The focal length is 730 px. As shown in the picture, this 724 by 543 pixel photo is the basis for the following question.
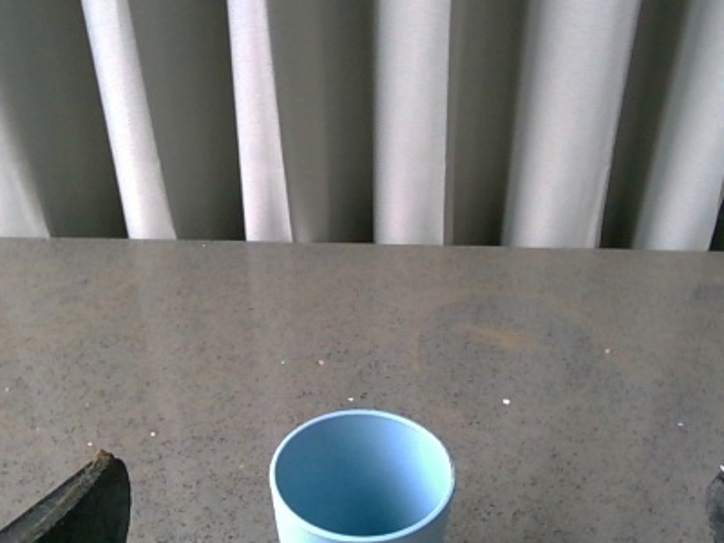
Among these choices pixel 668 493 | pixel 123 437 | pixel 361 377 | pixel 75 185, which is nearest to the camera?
pixel 668 493

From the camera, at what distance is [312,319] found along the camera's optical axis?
0.598 m

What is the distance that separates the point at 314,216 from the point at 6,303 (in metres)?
0.290

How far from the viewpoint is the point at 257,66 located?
0.622 m

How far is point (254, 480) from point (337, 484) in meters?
0.113

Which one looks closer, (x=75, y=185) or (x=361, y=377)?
(x=361, y=377)

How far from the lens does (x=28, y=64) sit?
25.72 inches

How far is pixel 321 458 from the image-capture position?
0.329 metres

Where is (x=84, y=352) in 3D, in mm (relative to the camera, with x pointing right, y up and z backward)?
(-216, -63, -552)

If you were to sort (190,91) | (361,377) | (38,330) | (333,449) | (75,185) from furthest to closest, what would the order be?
(75,185) > (190,91) > (38,330) > (361,377) > (333,449)

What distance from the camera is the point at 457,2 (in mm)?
610

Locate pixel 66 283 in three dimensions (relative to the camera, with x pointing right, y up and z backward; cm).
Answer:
(-26.8, -1.1, -64.9)

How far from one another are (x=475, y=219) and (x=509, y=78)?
0.141m

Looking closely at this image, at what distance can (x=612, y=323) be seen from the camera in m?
0.599

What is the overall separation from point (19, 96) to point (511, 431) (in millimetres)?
520

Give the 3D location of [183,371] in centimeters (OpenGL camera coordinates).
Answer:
(-13.3, -7.5, -53.1)

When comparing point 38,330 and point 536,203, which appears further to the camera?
point 536,203

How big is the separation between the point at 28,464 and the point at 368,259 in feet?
1.181

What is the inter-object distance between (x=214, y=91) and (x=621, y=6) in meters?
0.358

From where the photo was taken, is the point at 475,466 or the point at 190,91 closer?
the point at 475,466

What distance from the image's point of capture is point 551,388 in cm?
51.9

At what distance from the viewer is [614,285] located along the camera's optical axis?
0.658 metres

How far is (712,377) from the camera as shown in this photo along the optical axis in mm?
534
